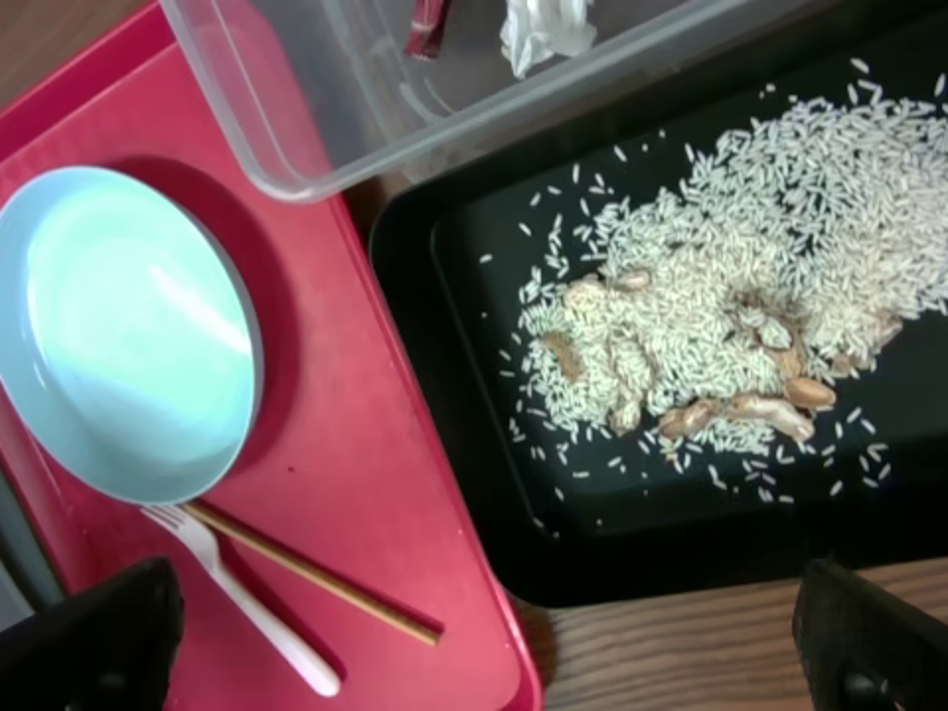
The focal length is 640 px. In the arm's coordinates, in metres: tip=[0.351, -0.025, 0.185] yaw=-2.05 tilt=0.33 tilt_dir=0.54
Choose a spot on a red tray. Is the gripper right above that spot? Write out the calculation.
Red tray: at (338, 484)
Going straight down, the gripper lands at: (617, 328)
Error right in the image ≈ -0.141 m
Error up in the image ≈ -0.097 m
Image right, in the arm's axes = (cos(yaw), sin(yaw)) = (cos(-2.05), sin(-2.05)) = (-0.461, -0.887)
Image up, in the arm's axes = (-sin(yaw), cos(yaw)) = (0.887, -0.461)
Move = error right × image right + error up × image up = -0.141 × (-0.461, -0.887) + (-0.097) × (0.887, -0.461) = (-0.021, 0.170) m
Goal = tip + move = (0.351, -0.025) + (-0.021, 0.170) = (0.330, 0.145) m
Distance to move = √((-0.021)² + 0.170²) = 0.171 m
Lined up (within 0.02 m)? 0.171 ≥ 0.02, so no
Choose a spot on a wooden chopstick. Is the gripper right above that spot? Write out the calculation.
Wooden chopstick: at (378, 609)
Going straight down, the gripper lands at: (617, 328)
Error right in the image ≈ -0.120 m
Error up in the image ≈ -0.167 m
Image right, in the arm's axes = (cos(yaw), sin(yaw)) = (cos(-2.05), sin(-2.05)) = (-0.461, -0.887)
Image up, in the arm's axes = (-sin(yaw), cos(yaw)) = (0.887, -0.461)
Move = error right × image right + error up × image up = -0.120 × (-0.461, -0.887) + (-0.167) × (0.887, -0.461) = (-0.093, 0.183) m
Goal = tip + move = (0.351, -0.025) + (-0.093, 0.183) = (0.258, 0.158) m
Distance to move = √((-0.093)² + 0.183²) = 0.205 m
Lined up (within 0.02 m)? 0.205 ≥ 0.02, so no
